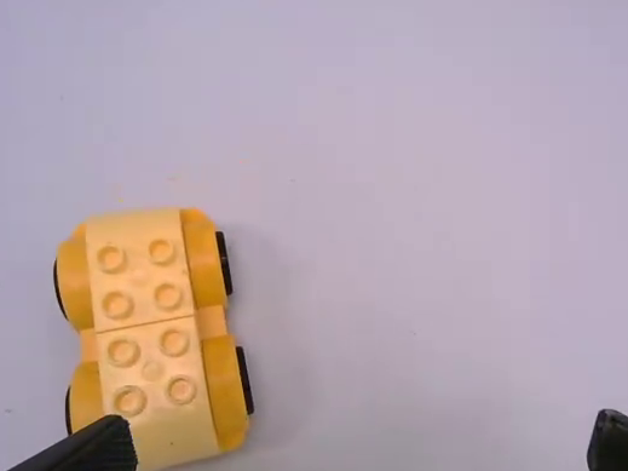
Query: Which way should the camera pan to push the studded yellow car further from the centre of the view, right or left?
1: left 2: right
Result: 2
Query: If a scanner read this picture from top to bottom, which of the pale yellow studded block at (153, 372) or the studded yellow car would get scanned first?
1: the pale yellow studded block 2: the studded yellow car
Result: 2
Query: From the wrist camera's view, if the gripper slides right, is it moving toward or away from the pale yellow studded block at (153, 372)?
1: away from 2: toward
Result: 1
